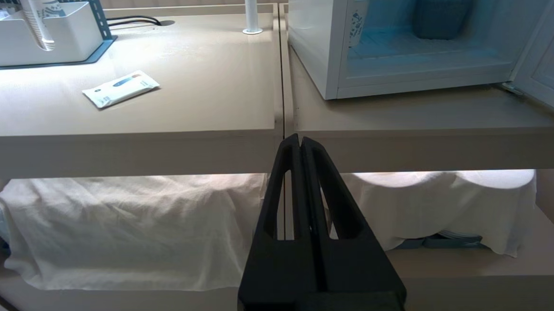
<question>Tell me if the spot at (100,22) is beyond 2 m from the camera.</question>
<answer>No</answer>
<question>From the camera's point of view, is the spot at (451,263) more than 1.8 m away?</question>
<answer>No</answer>
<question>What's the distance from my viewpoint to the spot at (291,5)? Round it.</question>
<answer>0.71 m</answer>
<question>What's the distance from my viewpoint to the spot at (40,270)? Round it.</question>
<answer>0.84 m</answer>
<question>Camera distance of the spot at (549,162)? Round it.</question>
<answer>0.55 m</answer>
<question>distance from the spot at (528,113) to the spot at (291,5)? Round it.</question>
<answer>0.51 m</answer>
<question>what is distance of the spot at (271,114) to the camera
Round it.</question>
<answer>0.54 m</answer>
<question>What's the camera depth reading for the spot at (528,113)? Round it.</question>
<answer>0.53 m</answer>
